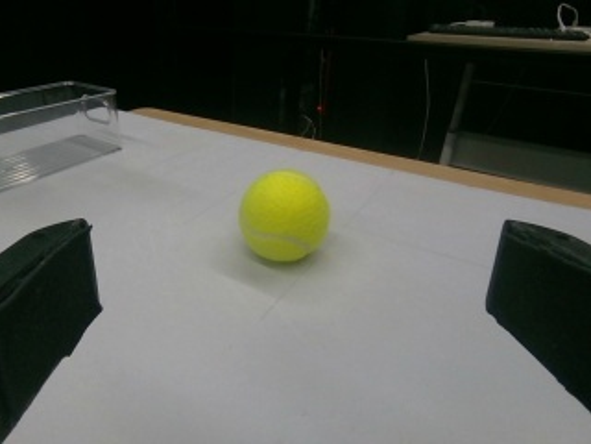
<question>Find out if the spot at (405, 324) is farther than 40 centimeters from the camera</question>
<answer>No</answer>
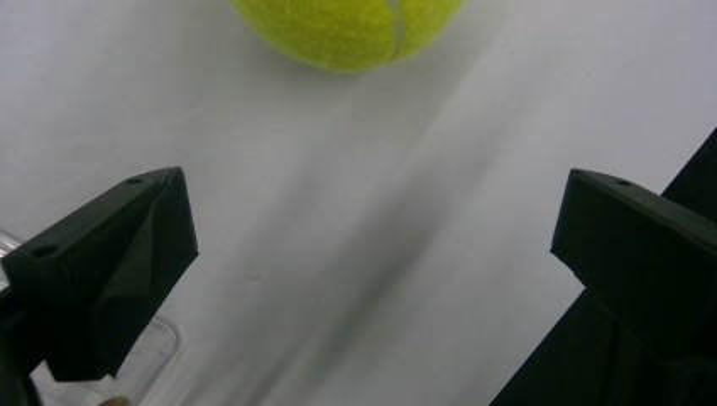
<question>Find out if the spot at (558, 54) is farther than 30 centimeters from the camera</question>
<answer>No</answer>
